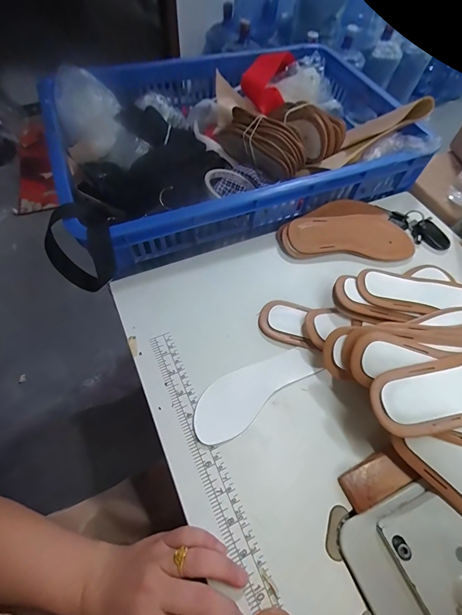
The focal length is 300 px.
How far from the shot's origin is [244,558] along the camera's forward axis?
26.5 cm

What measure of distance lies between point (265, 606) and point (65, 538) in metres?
0.193

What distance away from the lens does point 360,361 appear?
303mm

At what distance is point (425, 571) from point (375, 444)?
0.330 feet

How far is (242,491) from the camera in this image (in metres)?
0.291

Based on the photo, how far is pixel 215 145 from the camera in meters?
0.577

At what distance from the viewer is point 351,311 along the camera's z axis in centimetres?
36.5

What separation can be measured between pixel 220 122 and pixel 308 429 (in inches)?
21.87

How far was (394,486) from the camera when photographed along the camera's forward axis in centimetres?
29.1

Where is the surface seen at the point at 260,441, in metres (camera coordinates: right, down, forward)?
(0.030, 0.140, 0.316)

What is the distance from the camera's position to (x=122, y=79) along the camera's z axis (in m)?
0.535

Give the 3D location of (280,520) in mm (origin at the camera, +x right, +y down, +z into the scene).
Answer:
(46, 198, 282)

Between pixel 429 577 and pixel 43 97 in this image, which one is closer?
pixel 429 577

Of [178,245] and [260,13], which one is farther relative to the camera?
[260,13]

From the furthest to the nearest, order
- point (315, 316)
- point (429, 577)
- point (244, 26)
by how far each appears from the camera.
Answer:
1. point (244, 26)
2. point (315, 316)
3. point (429, 577)

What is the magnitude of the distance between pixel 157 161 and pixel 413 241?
0.434 meters

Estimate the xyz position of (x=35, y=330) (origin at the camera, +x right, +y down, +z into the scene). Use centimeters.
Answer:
(-76.1, 8.9, 117.7)

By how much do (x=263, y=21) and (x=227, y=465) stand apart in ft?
6.743

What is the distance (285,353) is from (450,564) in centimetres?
22.7

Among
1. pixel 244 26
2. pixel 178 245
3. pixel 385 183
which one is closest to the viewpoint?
pixel 178 245

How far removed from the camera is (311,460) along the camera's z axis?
310mm

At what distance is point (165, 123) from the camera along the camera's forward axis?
1.895ft

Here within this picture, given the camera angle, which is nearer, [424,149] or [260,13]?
[424,149]
